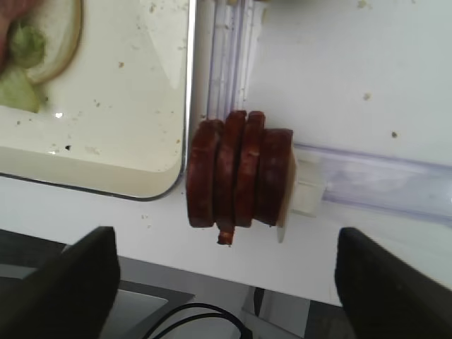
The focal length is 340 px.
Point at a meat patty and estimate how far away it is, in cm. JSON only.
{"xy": [247, 173], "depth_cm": 15.1}
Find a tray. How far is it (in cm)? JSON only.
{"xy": [107, 134], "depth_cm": 22.7}
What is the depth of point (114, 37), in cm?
20.8
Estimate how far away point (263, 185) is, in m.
0.15
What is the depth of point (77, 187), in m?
0.21
